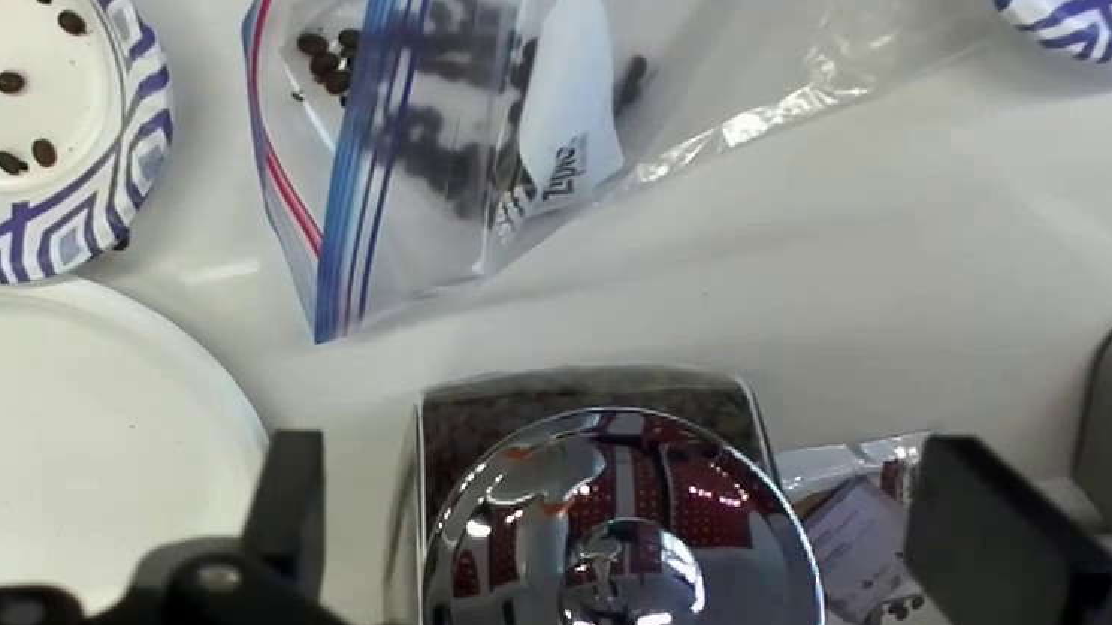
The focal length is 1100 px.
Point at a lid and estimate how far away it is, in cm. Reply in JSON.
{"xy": [622, 576], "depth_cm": 35.2}
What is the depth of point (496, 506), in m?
0.363
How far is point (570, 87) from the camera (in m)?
0.334
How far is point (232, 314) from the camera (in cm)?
47.5
